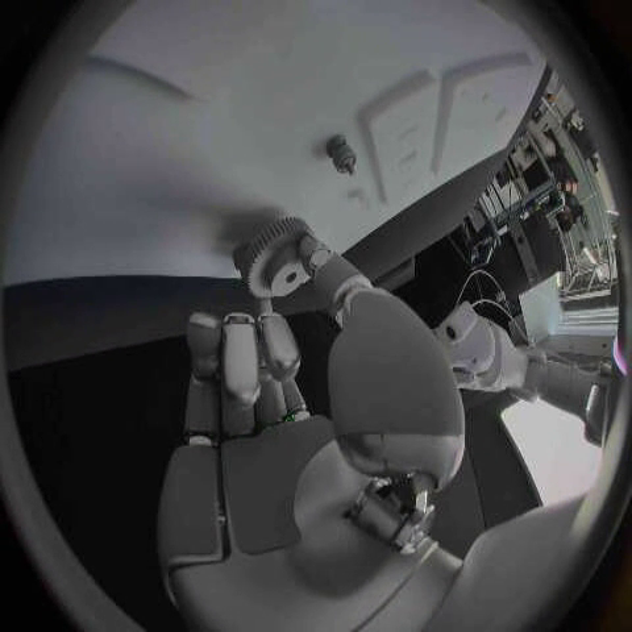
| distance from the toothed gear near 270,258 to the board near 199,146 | 75 millimeters |
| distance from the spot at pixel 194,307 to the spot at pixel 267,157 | 167 millimeters |
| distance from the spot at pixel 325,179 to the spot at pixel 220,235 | 82 millimeters |
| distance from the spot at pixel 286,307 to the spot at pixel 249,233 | 263 millimeters |
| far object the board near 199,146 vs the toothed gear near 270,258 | the toothed gear |
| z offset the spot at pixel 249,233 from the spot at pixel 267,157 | 48 millimeters |
